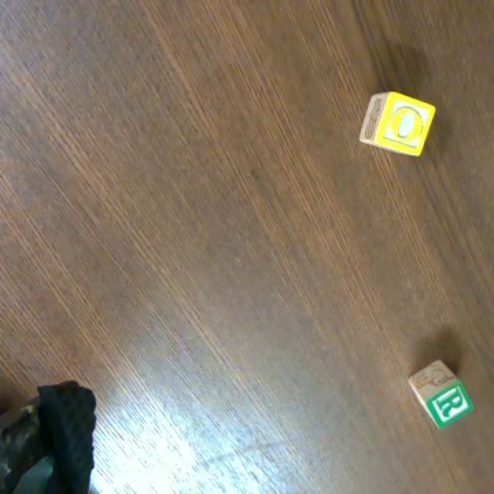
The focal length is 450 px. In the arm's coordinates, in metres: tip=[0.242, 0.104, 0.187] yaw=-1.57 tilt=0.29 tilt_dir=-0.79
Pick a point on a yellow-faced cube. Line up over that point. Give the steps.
Yellow-faced cube: at (395, 129)
Where the gripper would land: (246, 222)
Offset right in the image ~ 0.086 m
Offset up in the image ~ 0.058 m
Image right, in the arm's axes = (cos(yaw), sin(yaw)) = (cos(-1.57), sin(-1.57)) = (0.001, -1.000)
Image up, in the arm's axes = (-sin(yaw), cos(yaw)) = (1.000, 0.001)
Move = offset right * image right + offset up * image up = 0.086 * (0.001, -1.000) + 0.058 * (1.000, 0.001) = (0.058, -0.086) m
New position = tip + move = (0.242, 0.104) + (0.058, -0.086) = (0.300, 0.018) m
Distance to move = sqrt(0.058**2 + (-0.086)**2) = 0.104 m
Lined up before moving (within 0.02 m)? 0.104 >= 0.02, so no
